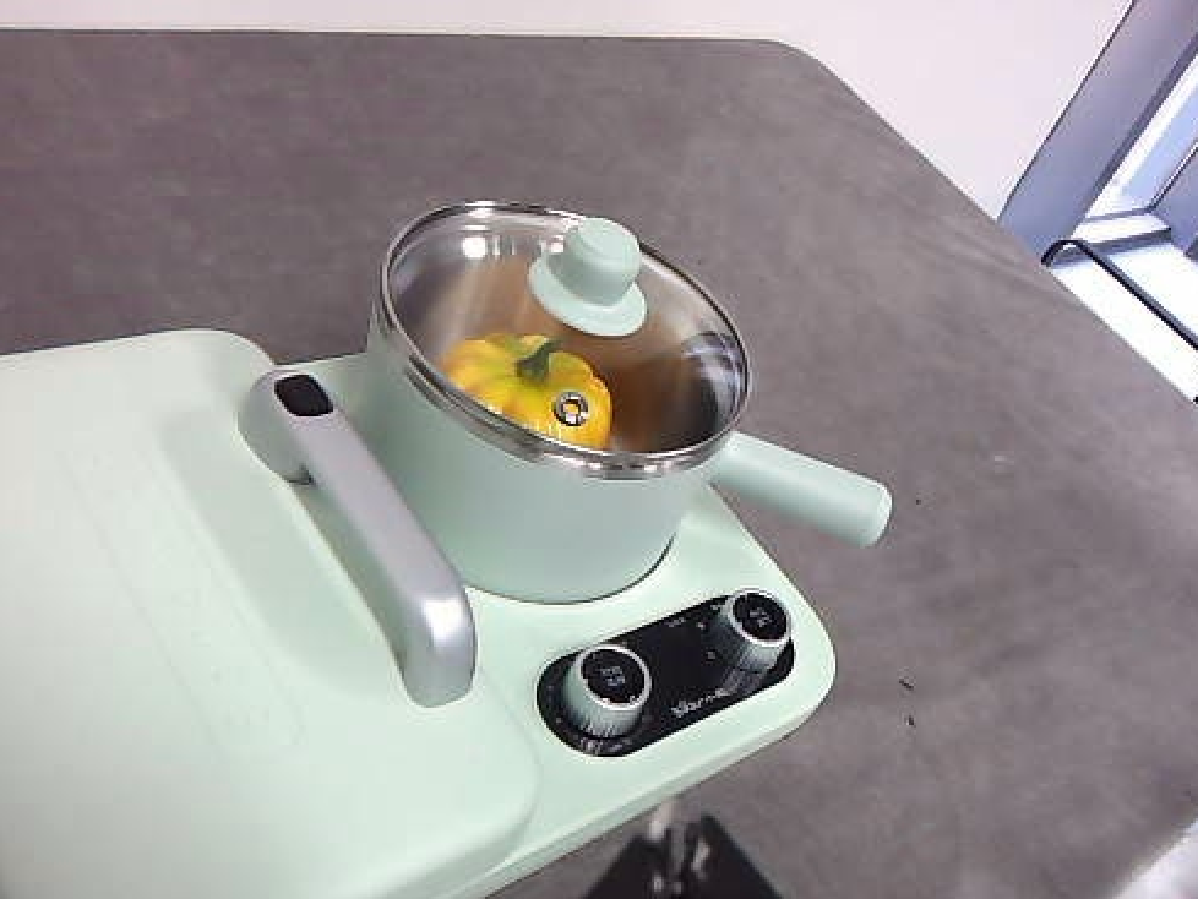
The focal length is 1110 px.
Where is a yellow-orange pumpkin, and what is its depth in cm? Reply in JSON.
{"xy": [532, 390], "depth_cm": 42.4}
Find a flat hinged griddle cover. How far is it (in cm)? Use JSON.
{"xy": [126, 638], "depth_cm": 35.9}
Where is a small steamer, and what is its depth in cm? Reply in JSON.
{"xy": [542, 503], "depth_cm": 42.5}
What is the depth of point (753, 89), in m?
1.021
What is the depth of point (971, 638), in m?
0.653
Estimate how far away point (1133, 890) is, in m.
0.646
